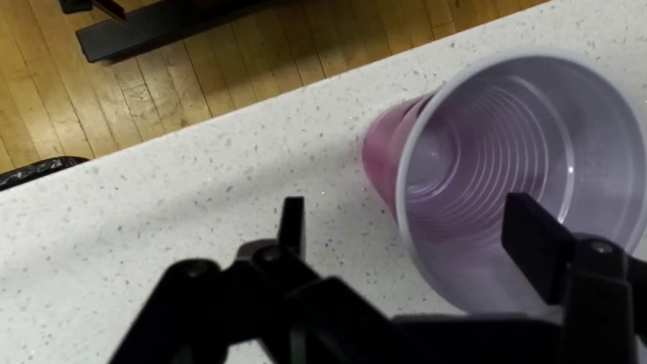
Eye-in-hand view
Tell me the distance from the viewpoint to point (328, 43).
110.3 cm.
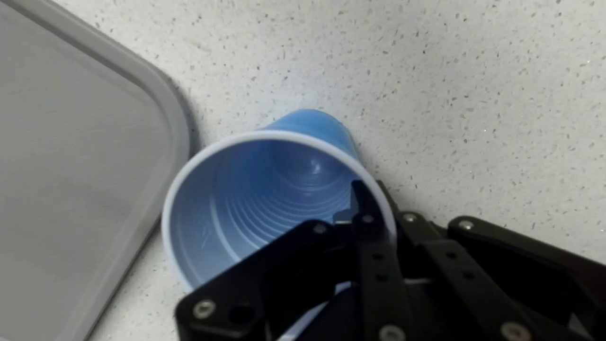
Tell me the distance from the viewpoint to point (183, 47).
21.9 cm.
